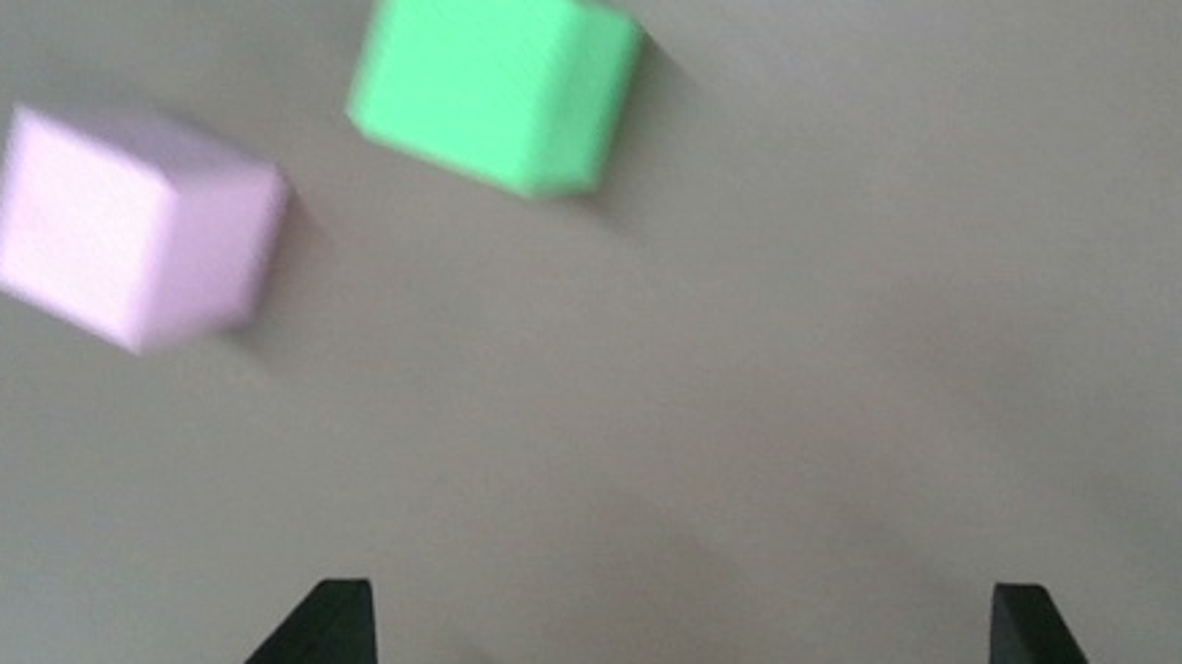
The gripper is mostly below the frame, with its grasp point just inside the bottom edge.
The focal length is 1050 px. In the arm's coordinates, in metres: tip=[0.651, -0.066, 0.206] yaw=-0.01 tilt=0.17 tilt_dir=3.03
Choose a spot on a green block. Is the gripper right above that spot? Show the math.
Green block: at (497, 74)
Going straight down, the gripper lands at: (823, 381)
Offset right in the image ≈ -0.090 m
Offset up in the image ≈ 0.106 m
Image right, in the arm's axes = (cos(yaw), sin(yaw)) = (cos(-0.01), sin(-0.01)) = (1.000, -0.010)
Image up, in the arm's axes = (-sin(yaw), cos(yaw)) = (0.010, 1.000)
Move = offset right · image right + offset up · image up = -0.090 · (1.000, -0.010) + 0.106 · (0.010, 1.000) = (-0.089, 0.107) m
Target = tip + move = (0.651, -0.066) + (-0.089, 0.107) = (0.562, 0.041) m
Distance to move = √((-0.089)² + 0.107²) = 0.139 m
Lined up (within 0.02 m)? 0.139 ≥ 0.02, so no
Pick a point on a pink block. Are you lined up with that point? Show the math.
Pink block: at (130, 222)
Going straight down, the gripper lands at: (823, 381)
Offset right in the image ≈ -0.225 m
Offset up in the image ≈ 0.063 m
Image right, in the arm's axes = (cos(yaw), sin(yaw)) = (cos(-0.01), sin(-0.01)) = (1.000, -0.010)
Image up, in the arm's axes = (-sin(yaw), cos(yaw)) = (0.010, 1.000)
Move = offset right · image right + offset up · image up = -0.225 · (1.000, -0.010) + 0.063 · (0.010, 1.000) = (-0.224, 0.065) m
Target = tip + move = (0.651, -0.066) + (-0.224, 0.065) = (0.427, -0.001) m
Distance to move = √((-0.224)² + 0.065²) = 0.233 m
Lined up (within 0.02 m)? 0.233 ≥ 0.02, so no
